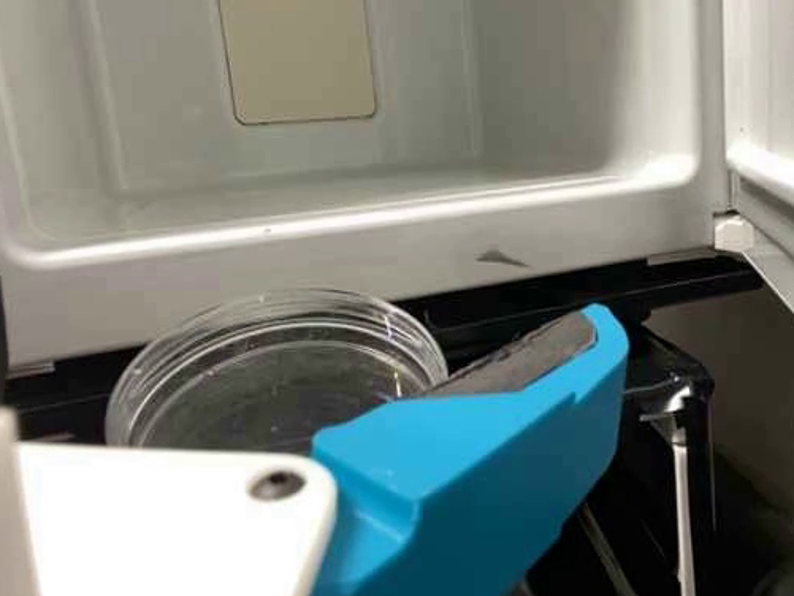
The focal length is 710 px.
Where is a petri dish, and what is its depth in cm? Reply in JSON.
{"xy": [271, 366], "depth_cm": 23.6}
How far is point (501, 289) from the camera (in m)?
0.302
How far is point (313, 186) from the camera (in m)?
0.476
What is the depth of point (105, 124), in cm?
46.8
